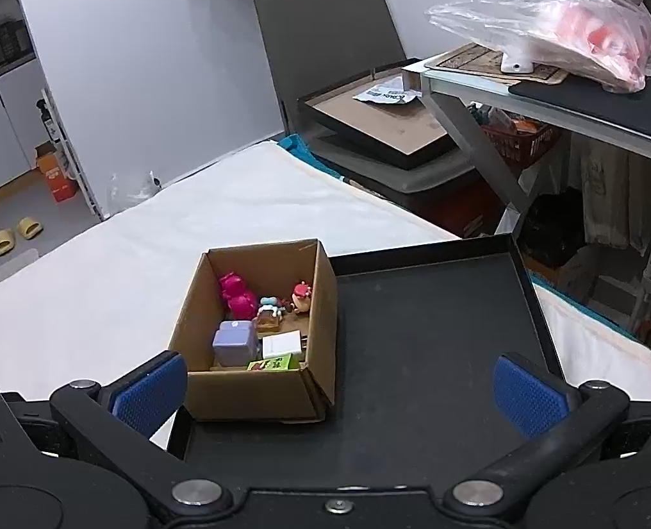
What's the depth of the spot at (553, 272) in this frame (cm)? Round it. Write numbers in words.
Answer: Ninety-one centimetres.
For my depth test, please say which of the spot at (378, 88) and the spot at (177, 499) is the farther object.
Answer: The spot at (378, 88).
Which one is closer to the lens, the spot at (502, 31) or the spot at (116, 360), in this image?
Answer: The spot at (502, 31).
Estimate the distance between the camera and the spot at (207, 129). Measure in cm. Round it. Write numbers in words.
Answer: One hundred eighty-seven centimetres.
Guess how far the spot at (357, 353) is from the lens. Measure in cm. Round it. Write numbers in words.
Answer: Fifty-four centimetres.
